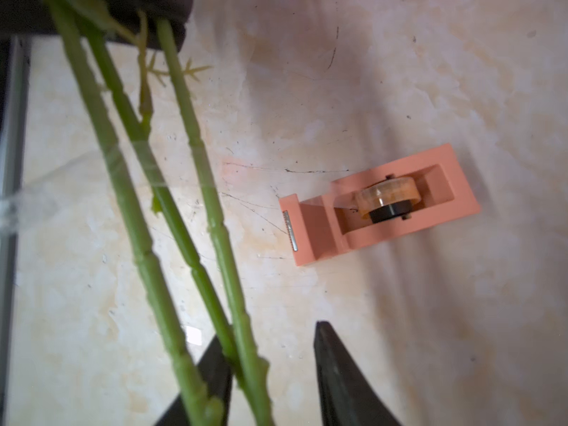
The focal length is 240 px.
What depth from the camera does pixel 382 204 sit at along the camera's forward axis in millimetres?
156

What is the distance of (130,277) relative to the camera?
227mm

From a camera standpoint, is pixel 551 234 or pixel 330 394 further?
pixel 551 234

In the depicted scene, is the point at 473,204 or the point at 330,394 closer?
the point at 330,394

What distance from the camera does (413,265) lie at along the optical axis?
7.88 inches

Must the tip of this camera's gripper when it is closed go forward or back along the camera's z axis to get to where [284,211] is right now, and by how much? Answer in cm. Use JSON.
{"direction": "forward", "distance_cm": 6.8}

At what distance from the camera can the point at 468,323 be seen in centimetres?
18.8

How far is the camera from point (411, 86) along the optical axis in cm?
23.1

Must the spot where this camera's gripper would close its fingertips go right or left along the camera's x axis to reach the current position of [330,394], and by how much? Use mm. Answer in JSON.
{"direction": "right", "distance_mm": 17}

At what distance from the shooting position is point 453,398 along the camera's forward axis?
180 mm

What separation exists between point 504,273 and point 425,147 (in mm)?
110

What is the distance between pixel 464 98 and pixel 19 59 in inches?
21.37

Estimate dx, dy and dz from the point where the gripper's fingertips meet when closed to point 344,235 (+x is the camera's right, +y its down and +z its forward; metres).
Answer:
(0.047, -0.034, 0.078)

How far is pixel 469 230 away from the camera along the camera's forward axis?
7.89 inches

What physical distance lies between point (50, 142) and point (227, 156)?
22.9 cm

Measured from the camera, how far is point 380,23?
0.25m

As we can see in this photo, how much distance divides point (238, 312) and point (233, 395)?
0.03 meters

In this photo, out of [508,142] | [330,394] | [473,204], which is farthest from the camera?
[508,142]

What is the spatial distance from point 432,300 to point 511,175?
0.12 metres

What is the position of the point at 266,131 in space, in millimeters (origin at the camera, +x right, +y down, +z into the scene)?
(-19, -78, 240)

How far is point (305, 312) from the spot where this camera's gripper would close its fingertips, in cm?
11.3

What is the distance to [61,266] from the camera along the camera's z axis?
0.24 m

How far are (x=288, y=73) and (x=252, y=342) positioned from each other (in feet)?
0.82

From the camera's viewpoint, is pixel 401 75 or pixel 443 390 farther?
pixel 401 75

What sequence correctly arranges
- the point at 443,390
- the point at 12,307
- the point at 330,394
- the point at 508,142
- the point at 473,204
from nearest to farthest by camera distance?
the point at 330,394 → the point at 473,204 → the point at 443,390 → the point at 508,142 → the point at 12,307

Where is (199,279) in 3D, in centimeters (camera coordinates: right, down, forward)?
(-2.8, 2.0, 7.8)

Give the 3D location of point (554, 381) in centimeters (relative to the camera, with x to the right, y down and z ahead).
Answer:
(18.6, 10.8, 17.5)
